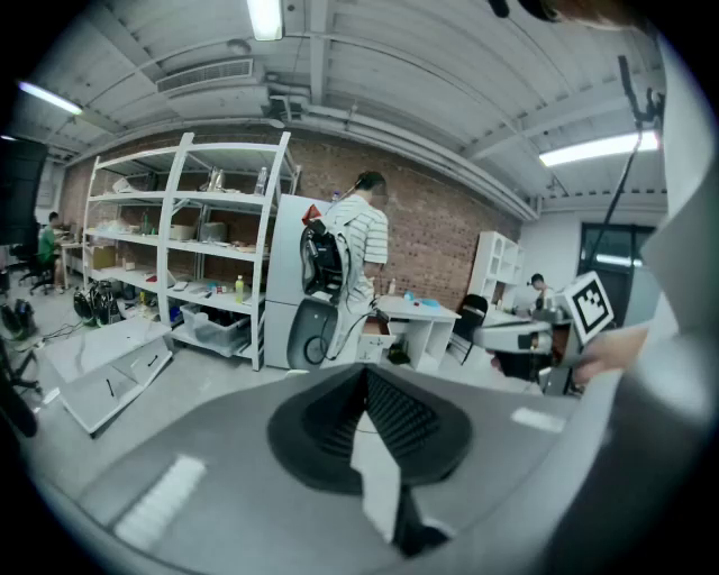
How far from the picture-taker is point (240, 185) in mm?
1553

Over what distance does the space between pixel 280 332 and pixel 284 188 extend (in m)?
1.553

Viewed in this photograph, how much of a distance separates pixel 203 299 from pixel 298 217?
1055mm

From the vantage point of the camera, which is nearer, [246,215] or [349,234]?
[349,234]

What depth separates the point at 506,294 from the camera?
272.6 centimetres

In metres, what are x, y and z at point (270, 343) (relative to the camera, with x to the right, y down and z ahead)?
(-0.805, 0.533, 1.349)

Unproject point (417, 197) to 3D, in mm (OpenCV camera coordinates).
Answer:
(761, -1168, 2089)

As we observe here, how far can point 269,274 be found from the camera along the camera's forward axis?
1.248 m

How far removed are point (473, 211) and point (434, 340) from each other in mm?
2132

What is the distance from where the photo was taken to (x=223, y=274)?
1685 mm

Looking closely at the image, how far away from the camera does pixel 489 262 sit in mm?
2186

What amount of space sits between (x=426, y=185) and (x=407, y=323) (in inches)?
76.74

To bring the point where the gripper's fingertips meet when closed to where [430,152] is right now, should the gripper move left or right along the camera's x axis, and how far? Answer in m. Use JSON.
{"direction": "right", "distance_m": 0.843}

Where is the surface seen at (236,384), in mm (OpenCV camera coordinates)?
(-1045, 854, 1104)

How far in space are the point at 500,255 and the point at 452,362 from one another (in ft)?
5.932

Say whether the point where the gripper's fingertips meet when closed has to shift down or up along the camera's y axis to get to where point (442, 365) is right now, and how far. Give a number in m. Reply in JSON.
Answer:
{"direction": "down", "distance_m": 1.073}

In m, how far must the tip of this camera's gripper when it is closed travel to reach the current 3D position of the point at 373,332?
1.530

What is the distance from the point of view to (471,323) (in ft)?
7.291

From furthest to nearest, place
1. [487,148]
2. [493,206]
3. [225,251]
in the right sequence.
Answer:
1. [493,206]
2. [487,148]
3. [225,251]

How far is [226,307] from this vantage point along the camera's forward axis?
1165mm

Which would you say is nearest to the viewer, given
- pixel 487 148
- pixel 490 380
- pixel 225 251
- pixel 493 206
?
pixel 225 251

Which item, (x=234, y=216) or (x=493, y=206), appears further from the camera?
(x=493, y=206)

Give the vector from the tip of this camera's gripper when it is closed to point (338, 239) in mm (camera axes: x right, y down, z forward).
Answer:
(-121, -272, 722)

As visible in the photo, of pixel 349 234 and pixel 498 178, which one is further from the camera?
pixel 498 178

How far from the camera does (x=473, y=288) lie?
2411 mm

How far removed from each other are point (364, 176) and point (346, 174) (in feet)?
3.609

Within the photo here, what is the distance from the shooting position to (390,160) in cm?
191.4
